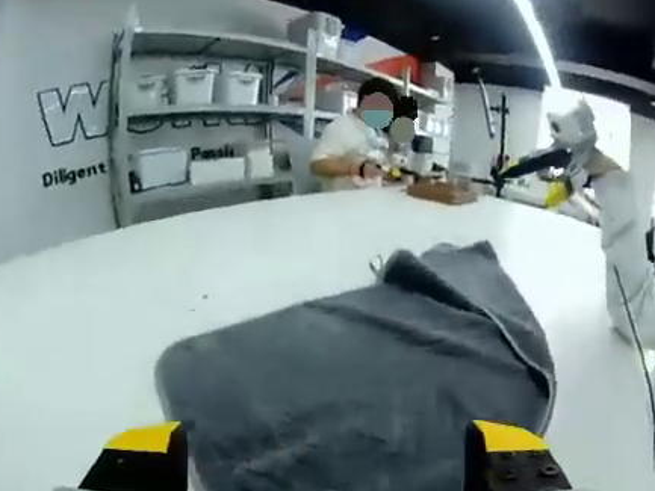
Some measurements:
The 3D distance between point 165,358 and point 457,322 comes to 13.6 inches.
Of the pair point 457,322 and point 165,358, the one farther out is point 457,322.
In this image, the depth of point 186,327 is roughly 14.3 inches.
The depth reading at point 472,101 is 217.3 inches.
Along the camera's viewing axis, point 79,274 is 20.0 inches out.
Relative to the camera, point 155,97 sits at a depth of 70.3 inches.
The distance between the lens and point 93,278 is 19.3 inches.
